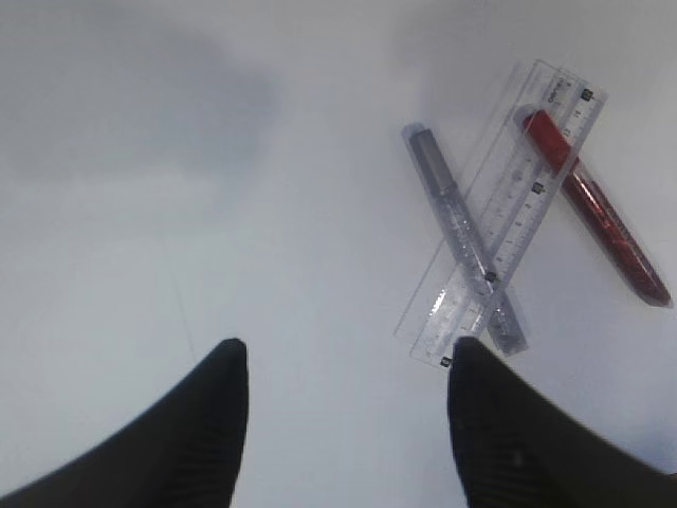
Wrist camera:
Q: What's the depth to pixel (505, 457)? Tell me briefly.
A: I'd estimate 8.6 cm.
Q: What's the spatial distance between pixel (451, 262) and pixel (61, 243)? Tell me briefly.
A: Somewhere around 19.4 cm.
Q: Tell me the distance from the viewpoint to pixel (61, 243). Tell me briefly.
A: Maybe 25.1 cm.
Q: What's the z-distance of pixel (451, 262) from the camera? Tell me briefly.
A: 27.5 cm.
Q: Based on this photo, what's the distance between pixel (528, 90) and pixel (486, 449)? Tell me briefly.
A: Roughly 21.5 cm in a straight line.
